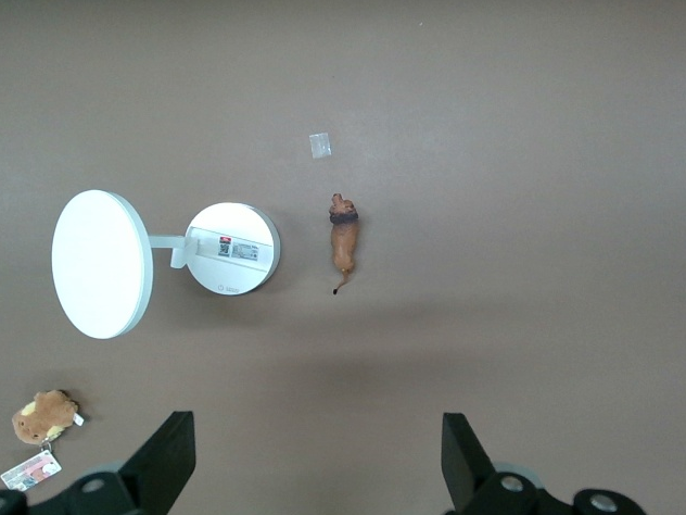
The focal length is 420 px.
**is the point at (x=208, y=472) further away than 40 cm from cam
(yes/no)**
yes

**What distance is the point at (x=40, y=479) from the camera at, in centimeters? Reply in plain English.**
In camera coordinates, the point at (x=40, y=479) has a depth of 61.6 cm.

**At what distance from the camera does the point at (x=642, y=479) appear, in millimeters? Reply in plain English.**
The point at (x=642, y=479) is at a depth of 554 mm.

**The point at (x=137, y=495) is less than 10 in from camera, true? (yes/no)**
yes

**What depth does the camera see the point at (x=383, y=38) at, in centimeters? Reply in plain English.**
From the lens, the point at (x=383, y=38) is about 52.6 cm away.

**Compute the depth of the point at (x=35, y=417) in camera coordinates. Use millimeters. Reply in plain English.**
The point at (x=35, y=417) is at a depth of 576 mm.

